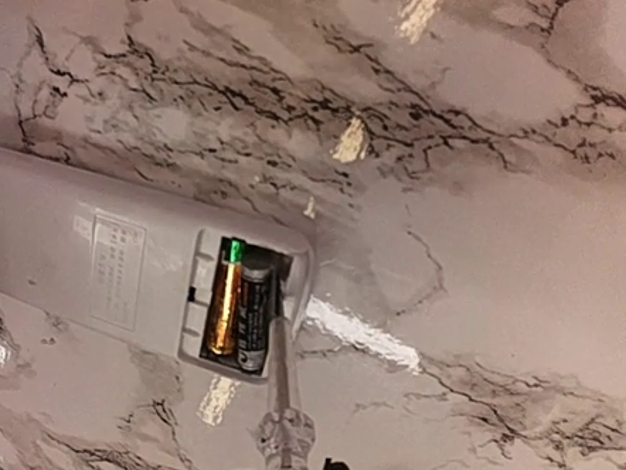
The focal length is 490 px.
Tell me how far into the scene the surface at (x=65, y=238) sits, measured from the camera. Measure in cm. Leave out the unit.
14.6
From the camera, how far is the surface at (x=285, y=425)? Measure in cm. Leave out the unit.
9.8
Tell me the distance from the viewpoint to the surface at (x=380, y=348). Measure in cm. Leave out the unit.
16.1
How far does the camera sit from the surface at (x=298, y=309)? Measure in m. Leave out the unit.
0.151
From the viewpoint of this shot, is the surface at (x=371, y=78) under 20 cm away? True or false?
True
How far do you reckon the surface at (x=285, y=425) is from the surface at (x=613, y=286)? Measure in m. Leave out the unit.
0.116
